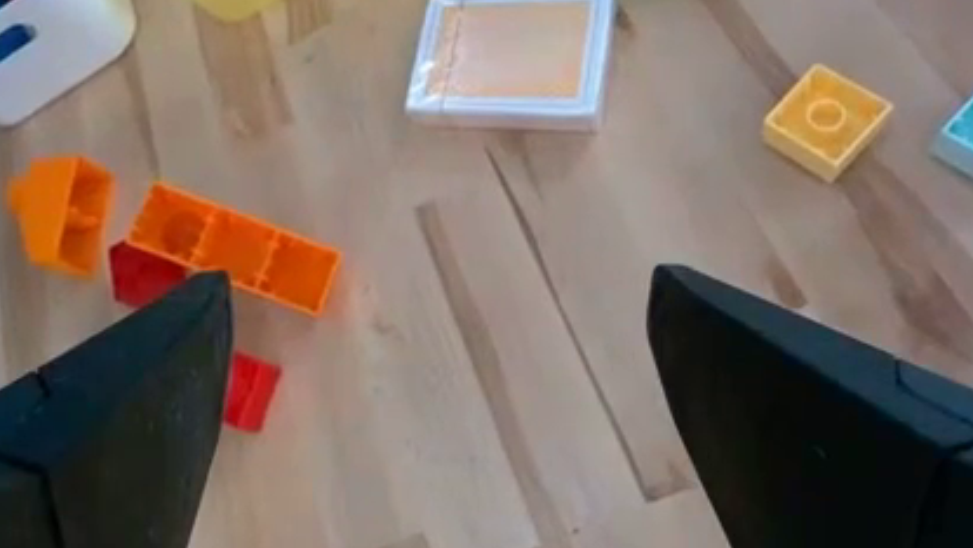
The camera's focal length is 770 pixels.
Input: Suppose someone nudged the red block near 144,276 farther from the gripper. In the camera's view, would it shift right or left?
Output: left
Input: In a copy of this image mirrored top-to-bottom, is the red block near 144,276 to the left or right of the yellow block near 828,116?
Output: left
Input: Seen from the camera, does reaching the long orange block near 280,266 from its left put the hand between the yellow block near 828,116 and the long orange block near 280,266?
Output: no
Input: Cropping away the upper part of the picture bit by bit, which of the long orange block near 280,266 or the yellow block near 828,116 is the last to remain?
Output: the long orange block
